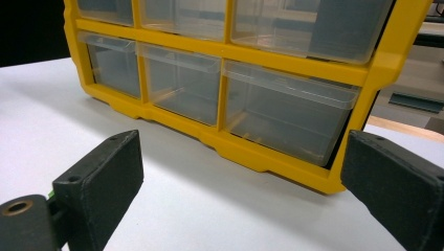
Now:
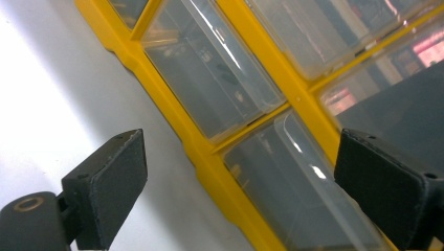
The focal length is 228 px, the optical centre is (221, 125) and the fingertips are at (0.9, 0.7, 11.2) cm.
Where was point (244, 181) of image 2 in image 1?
[256, 138]
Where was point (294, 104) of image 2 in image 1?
[222, 55]
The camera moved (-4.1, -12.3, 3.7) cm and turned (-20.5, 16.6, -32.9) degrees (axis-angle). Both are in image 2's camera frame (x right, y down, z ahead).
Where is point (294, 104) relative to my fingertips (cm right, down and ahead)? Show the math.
Same point in image 1: (222, 55)
Lens distortion: small
Corrected for the turn = (222, 55) rotated by (20.5, -16.6, 32.9) degrees = (225, -53)
Disparity in y = -53 - 104 = -157 px
Pixels from centre = -53 - 125 = -178 px
Depth = (focal length * move down - pixels from centre * move ahead) / disparity = (228 * (-12.3) - (-178) * 3.7) / (-157) = (-2804.4 - (-658.6)) / (-157) = -2145.8 / (-157) = 13.7 cm
Right of the camera = (x - centre x) * depth / focal length = (294 - 221) * 13.7 / 228 = 4.4 cm
Down from the camera = (y - centre y) * depth / focal length = (104 - 125) * 13.7 / 228 = -1.3 cm
Offset = (right, down, depth) - fingertips = (4.4, -1.3, 13.7) - (0.9, 0.7, 11.2) = (3.5, -2.0, 2.5) cm
If I closed now, would that point be between the fingertips? no
